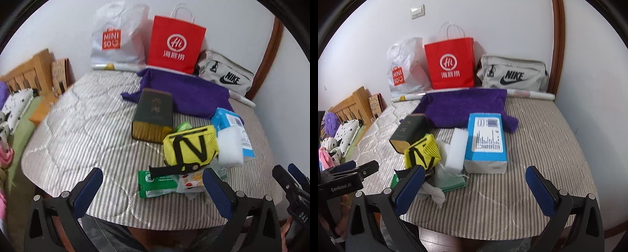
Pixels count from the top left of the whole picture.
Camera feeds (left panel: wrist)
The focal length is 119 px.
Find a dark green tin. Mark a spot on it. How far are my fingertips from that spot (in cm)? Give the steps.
Where the fingertips would meet: at (152, 165), depth ≈ 13.1 cm
Dark green tin: at (154, 113), depth ≈ 23.3 cm
Ahead = object depth - fingertip depth = 23.3 - 13.1 = 10.2 cm
Right of the fingertips ≈ 0.3 cm
Down from the fingertips ≈ -7.6 cm
Distance = √(ahead² + right² + down²) = √(10.2² + 0.3² + (-7.6)²) = 12.7 cm
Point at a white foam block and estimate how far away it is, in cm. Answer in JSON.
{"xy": [231, 145], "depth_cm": 20.4}
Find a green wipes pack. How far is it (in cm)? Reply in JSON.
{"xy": [157, 183], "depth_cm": 21.0}
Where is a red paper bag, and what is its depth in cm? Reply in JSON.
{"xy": [174, 44], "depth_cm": 40.6}
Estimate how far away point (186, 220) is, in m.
0.18
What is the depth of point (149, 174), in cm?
22.0
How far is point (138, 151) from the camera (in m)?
0.25
